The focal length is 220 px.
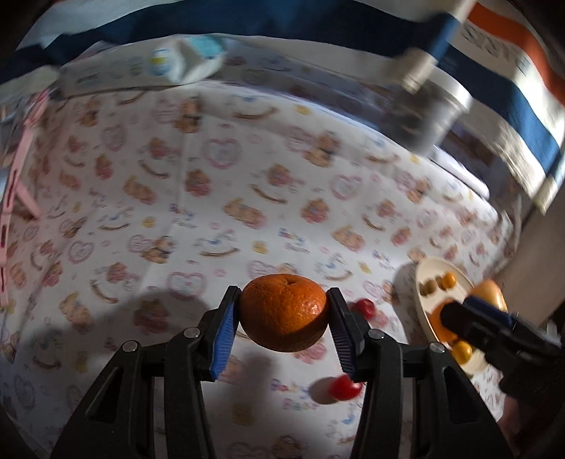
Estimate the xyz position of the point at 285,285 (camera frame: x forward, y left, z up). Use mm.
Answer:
(107, -2, -25)

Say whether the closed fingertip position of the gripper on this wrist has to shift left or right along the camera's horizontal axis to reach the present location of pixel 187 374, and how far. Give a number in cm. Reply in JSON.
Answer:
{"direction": "left", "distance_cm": 3.0}

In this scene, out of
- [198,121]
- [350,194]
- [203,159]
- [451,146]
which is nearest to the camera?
[198,121]

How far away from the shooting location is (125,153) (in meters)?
0.183

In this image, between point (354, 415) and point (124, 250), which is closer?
point (354, 415)

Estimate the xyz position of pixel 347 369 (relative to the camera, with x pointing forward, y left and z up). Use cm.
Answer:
(7.3, -2.7, -5.4)

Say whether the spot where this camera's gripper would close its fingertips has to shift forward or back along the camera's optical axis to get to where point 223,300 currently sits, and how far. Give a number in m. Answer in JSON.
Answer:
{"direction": "back", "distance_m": 0.027}

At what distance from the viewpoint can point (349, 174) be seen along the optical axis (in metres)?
0.210

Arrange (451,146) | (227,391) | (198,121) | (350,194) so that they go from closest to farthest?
(227,391) → (198,121) → (350,194) → (451,146)

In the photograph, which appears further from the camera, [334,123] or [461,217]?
[461,217]

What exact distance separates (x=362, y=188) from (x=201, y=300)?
7.72 inches

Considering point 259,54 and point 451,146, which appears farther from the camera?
point 451,146

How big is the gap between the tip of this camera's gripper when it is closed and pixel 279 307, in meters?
0.034

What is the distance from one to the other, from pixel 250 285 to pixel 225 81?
249mm

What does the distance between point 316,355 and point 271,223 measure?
0.150 meters

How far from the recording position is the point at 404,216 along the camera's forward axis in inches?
9.61

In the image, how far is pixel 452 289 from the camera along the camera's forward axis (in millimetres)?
263

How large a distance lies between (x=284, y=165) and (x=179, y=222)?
133mm

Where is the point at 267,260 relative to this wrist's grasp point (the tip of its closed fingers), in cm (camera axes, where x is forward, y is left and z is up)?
(9.5, 1.4, 0.9)

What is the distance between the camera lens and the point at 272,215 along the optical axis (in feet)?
0.797

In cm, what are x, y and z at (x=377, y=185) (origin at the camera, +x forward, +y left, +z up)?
(21.8, -10.6, 5.5)

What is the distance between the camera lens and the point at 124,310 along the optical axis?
0.137 metres

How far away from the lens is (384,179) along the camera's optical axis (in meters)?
0.213

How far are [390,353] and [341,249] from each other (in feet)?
0.688

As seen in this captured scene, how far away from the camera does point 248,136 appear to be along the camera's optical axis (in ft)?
0.607

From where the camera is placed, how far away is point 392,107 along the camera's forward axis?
194mm

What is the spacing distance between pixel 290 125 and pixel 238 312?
0.525ft
